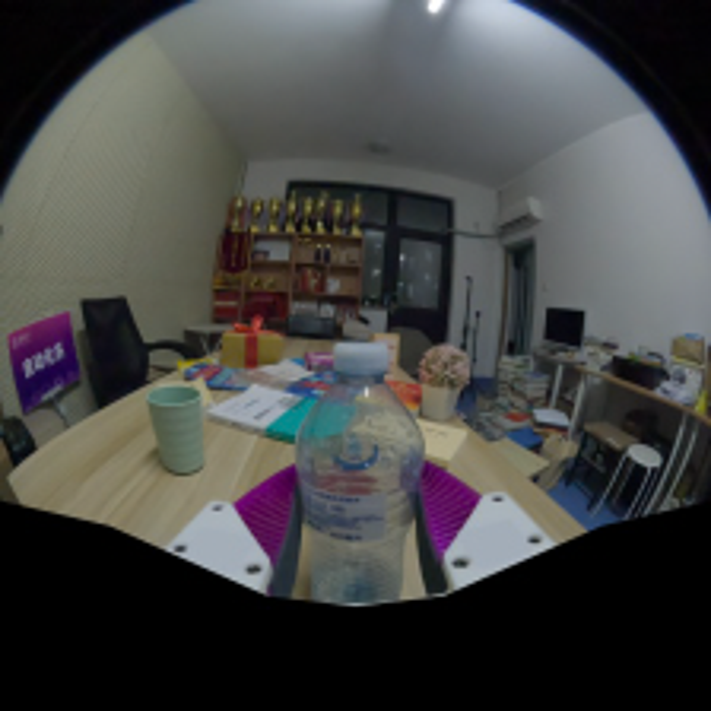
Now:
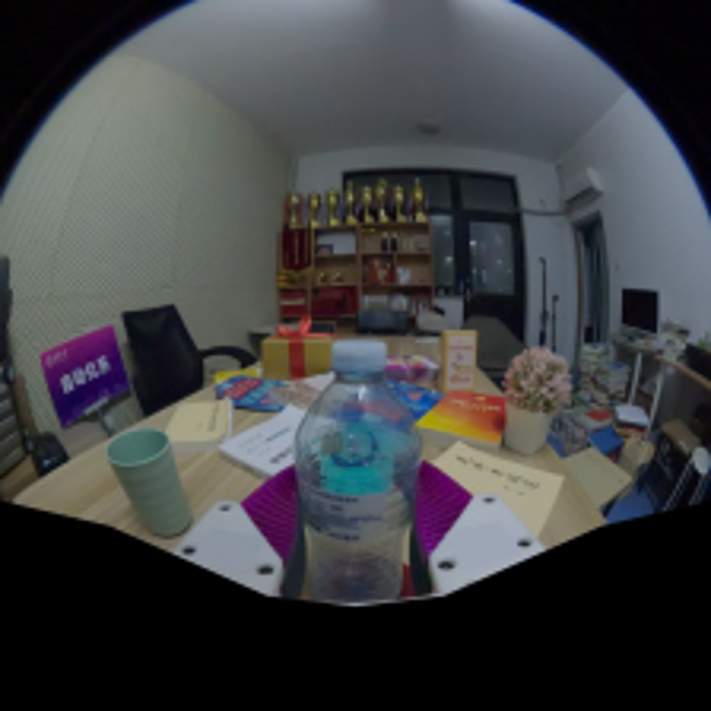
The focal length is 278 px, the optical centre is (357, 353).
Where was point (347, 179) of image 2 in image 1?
[291, 188]
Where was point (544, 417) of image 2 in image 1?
[449, 393]
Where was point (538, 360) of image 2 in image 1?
[444, 352]
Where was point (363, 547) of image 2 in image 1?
moved
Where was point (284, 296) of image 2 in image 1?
[218, 297]
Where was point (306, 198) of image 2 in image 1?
[250, 203]
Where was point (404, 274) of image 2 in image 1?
[334, 284]
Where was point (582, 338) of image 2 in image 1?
[503, 351]
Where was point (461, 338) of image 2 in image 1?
[386, 339]
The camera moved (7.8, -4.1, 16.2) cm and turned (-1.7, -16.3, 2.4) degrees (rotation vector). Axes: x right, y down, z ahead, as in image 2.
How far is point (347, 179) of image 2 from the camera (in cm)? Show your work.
In image 1: (291, 188)
Lens distortion: too large to triangulate
Depth by eye ~ 317.3 cm
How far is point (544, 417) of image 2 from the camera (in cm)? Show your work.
In image 1: (449, 393)
Lens distortion: too large to triangulate
Depth by eye ~ 34.6 cm
